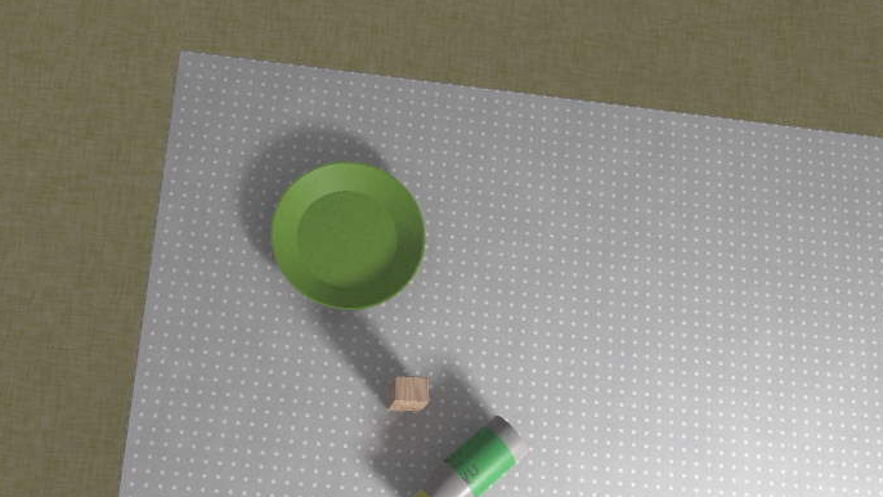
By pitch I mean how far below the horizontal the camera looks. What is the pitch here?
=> 71°
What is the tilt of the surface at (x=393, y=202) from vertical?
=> 59°
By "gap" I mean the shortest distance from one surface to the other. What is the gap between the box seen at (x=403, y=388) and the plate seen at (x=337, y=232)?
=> 7 cm
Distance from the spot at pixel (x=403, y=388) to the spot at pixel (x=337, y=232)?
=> 17 cm
